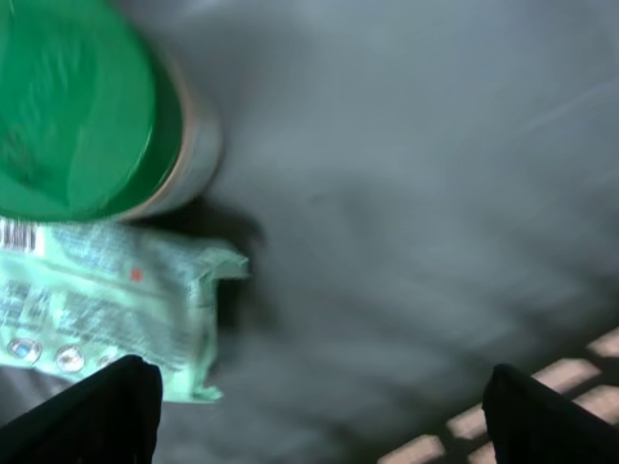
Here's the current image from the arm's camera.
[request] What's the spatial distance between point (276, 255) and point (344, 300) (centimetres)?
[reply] About 3.9 centimetres
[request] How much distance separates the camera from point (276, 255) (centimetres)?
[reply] About 19.9 centimetres
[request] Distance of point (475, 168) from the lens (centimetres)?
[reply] About 19.5 centimetres
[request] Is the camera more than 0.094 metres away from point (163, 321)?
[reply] Yes
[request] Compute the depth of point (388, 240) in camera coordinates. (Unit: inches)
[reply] About 7.8 inches
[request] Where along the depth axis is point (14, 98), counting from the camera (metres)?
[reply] About 0.112 metres
